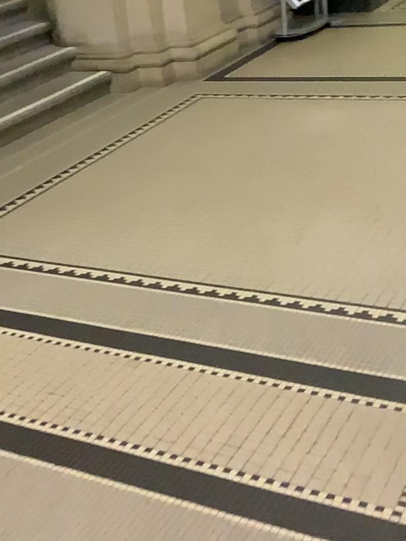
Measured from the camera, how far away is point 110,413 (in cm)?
285

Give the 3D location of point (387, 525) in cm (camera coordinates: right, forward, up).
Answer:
(42, 231, -58)

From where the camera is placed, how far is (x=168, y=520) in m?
2.38

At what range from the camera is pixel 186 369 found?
306 centimetres

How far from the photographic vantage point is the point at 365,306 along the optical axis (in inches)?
130

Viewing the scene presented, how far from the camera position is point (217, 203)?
4298 millimetres

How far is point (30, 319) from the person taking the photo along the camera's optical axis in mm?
3502

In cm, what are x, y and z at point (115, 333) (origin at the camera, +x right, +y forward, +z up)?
(-31, 333, -22)

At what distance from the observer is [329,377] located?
9.55 ft

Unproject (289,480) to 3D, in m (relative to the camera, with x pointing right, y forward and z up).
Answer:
(0.21, 2.49, -0.53)

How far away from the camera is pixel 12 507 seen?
8.14ft

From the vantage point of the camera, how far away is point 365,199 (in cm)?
416
